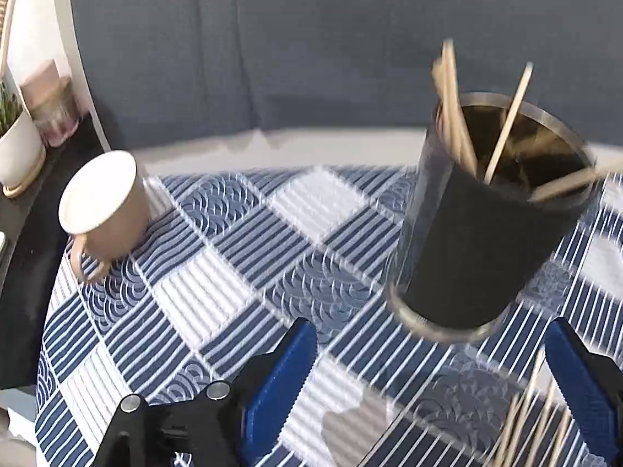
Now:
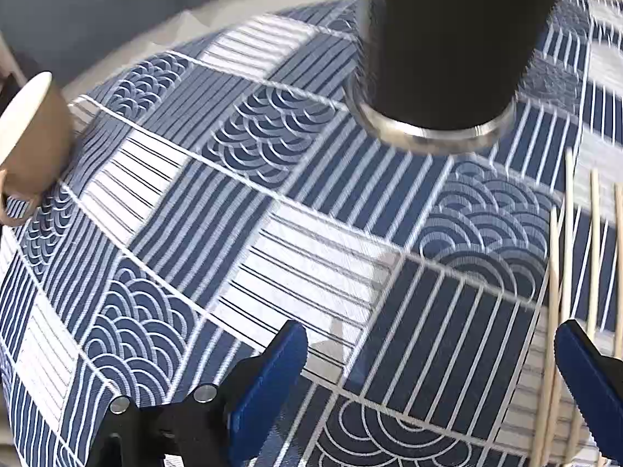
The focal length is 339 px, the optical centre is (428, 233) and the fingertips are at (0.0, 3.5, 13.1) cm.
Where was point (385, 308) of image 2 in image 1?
[383, 445]
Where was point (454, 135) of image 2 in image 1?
[457, 332]
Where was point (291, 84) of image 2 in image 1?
[342, 255]
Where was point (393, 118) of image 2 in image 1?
[415, 311]
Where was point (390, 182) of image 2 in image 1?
[404, 359]
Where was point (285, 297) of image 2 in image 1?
[318, 423]
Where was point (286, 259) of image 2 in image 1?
[323, 399]
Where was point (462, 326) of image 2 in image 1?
[432, 465]
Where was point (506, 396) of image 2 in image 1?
out of view
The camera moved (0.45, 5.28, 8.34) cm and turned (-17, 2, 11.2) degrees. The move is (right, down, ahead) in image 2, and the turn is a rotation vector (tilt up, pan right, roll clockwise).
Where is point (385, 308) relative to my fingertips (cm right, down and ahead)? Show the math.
In image 1: (383, 445)
Lens distortion: too large to triangulate
Depth by eye ≈ 15.6 cm
Right of the camera = (x - centre x) × depth / focal length = (385 - 428) × 15.6 / 339 = -2.0 cm
Down from the camera = (y - centre y) × depth / focal length = (308 - 233) × 15.6 / 339 = 3.5 cm
Offset = (right, down, depth) - fingertips = (-2.0, 3.5, 15.6) - (0.0, 3.5, 13.1) = (-2.0, 0.0, 2.5) cm
Would the fingertips close on that exact spot? no
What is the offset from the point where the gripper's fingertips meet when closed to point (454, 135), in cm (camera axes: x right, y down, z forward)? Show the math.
In image 1: (457, 332)
Lens distortion: too large to triangulate
Depth by eye ≈ 19.3 cm
Right of the camera = (x - centre x) × depth / focal length = (454 - 428) × 19.3 / 339 = 1.5 cm
Down from the camera = (y - centre y) × depth / focal length = (135 - 233) × 19.3 / 339 = -5.6 cm
Offset = (right, down, depth) - fingertips = (1.5, -5.6, 19.3) - (0.0, 3.5, 13.1) = (1.5, -9.1, 6.2) cm
Would the fingertips close on that exact spot? no
